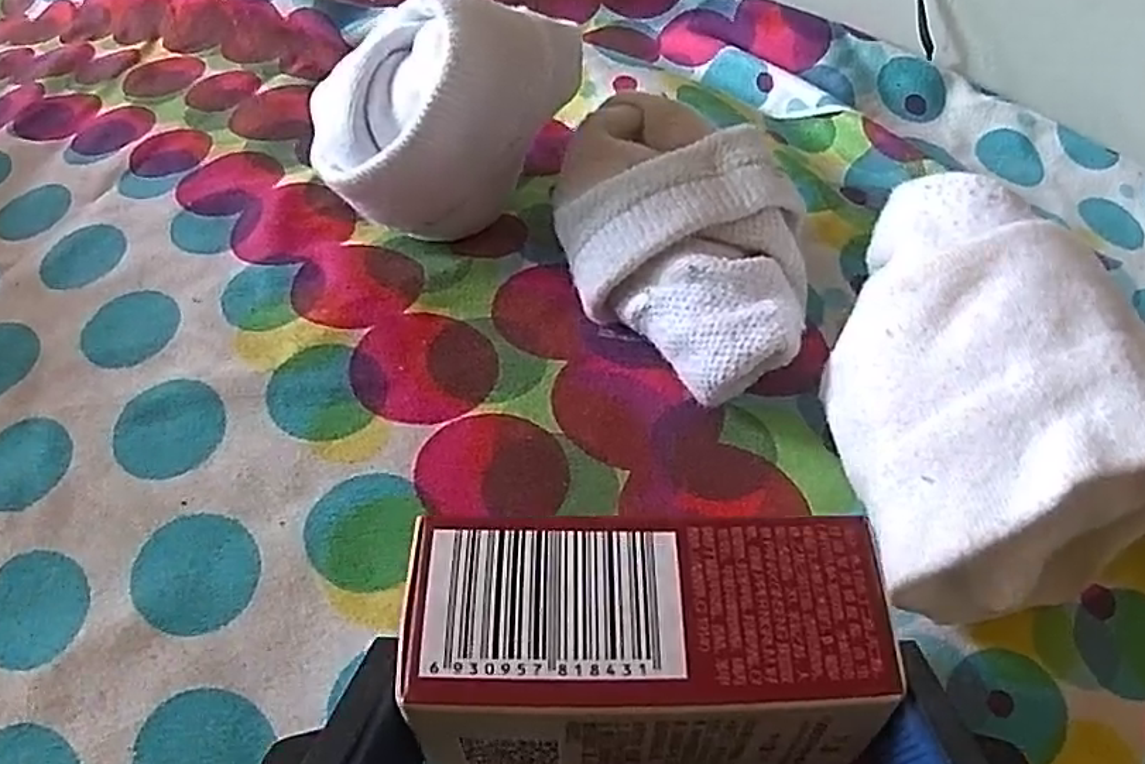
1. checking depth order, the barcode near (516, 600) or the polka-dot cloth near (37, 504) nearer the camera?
the barcode
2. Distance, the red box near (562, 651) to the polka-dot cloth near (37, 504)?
4 in
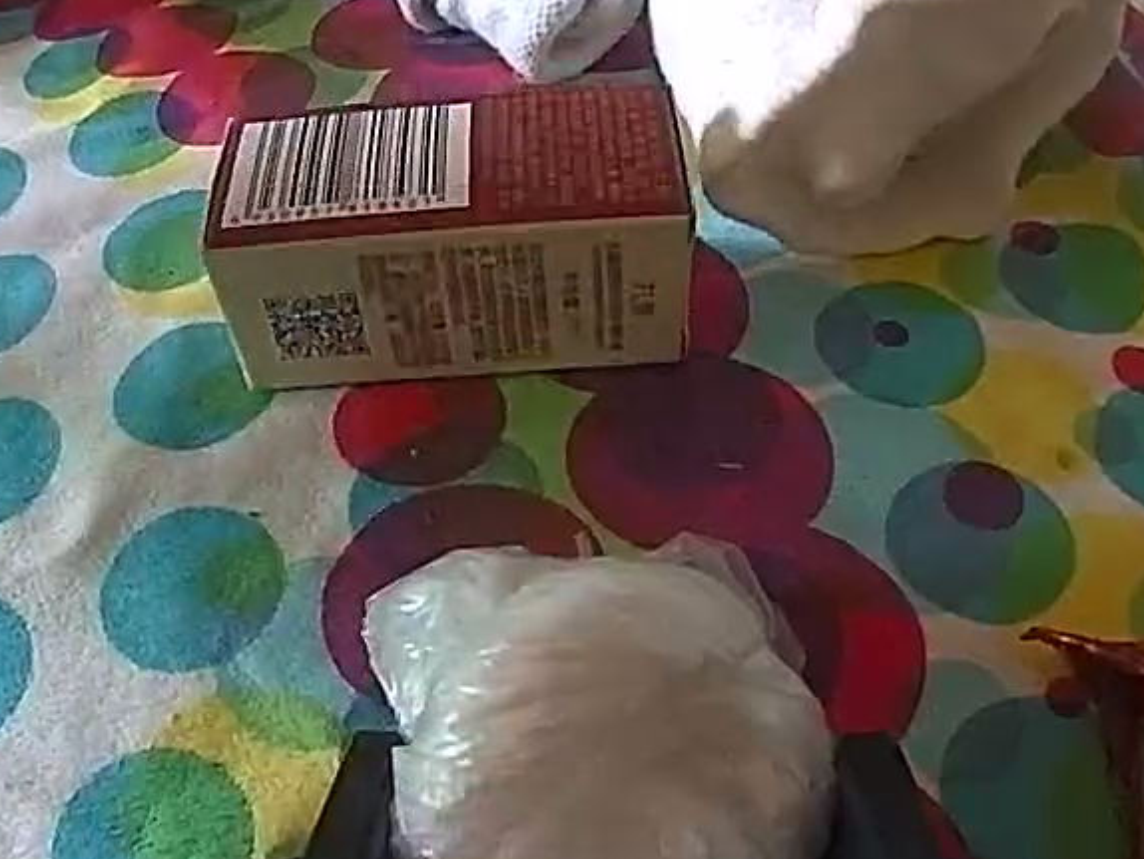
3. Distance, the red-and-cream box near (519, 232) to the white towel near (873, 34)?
2 in
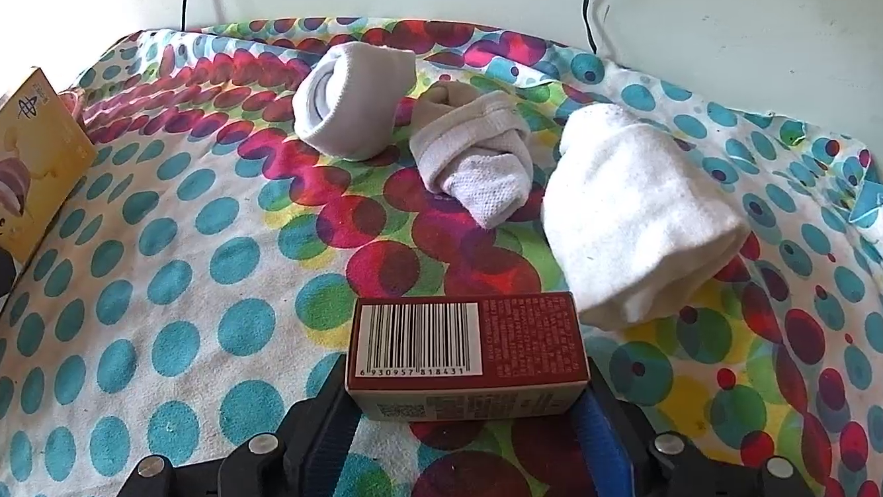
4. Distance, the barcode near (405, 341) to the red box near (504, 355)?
1 in
